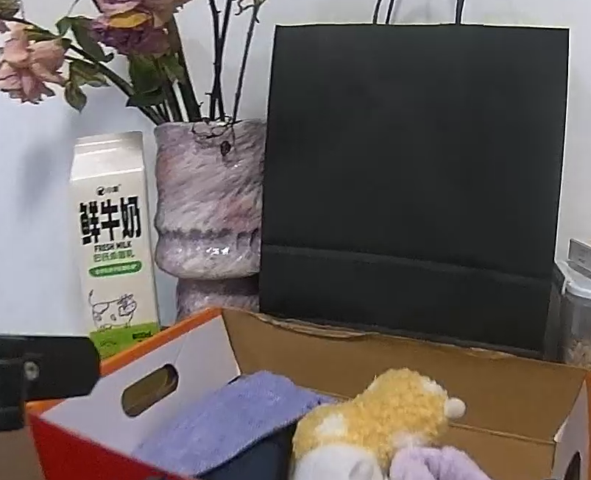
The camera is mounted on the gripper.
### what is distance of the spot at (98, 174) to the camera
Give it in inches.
19.0

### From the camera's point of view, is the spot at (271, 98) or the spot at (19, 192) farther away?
spot at (19, 192)

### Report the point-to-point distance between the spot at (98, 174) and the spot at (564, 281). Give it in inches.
16.2

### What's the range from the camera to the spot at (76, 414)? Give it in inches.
13.0

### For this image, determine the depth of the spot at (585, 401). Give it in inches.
12.5

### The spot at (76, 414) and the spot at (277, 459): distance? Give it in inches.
5.4

